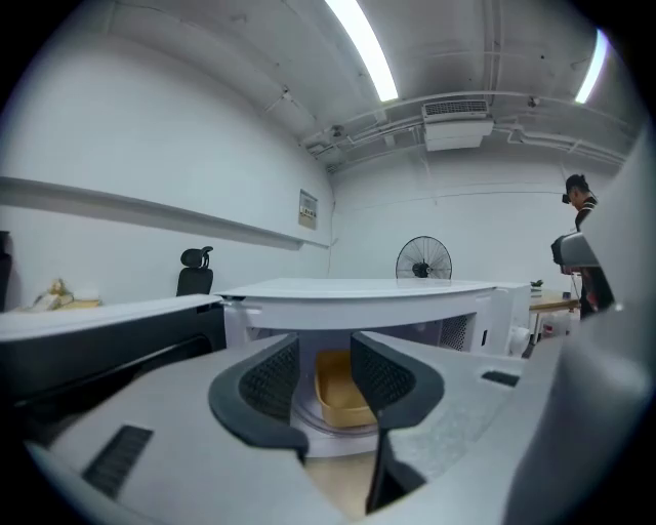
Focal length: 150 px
When you look at this photo, can you tell me which of the two, pixel (312, 173) or pixel (319, 122), is positioned farther away from the camera that took it?
Answer: pixel (312, 173)
Distance of pixel (376, 316) from the lens (feet)?
Answer: 0.4
How far away from the viewer does pixel (420, 129) sit (feet)?
Answer: 5.9
distance from pixel (376, 316) to pixel (420, 129) (feet)?
Answer: 10.0
How far is pixel (448, 219) from where the picture was taken (feet)?
Answer: 6.3
Estimate the distance between the camera and pixel (386, 179). (Unit: feet)
Answer: 7.9
Can you tell how far pixel (339, 212) is from the camera (feet)?
Answer: 9.6
For the log: distance between pixel (339, 212) and pixel (319, 122) (feet)?
Answer: 5.2
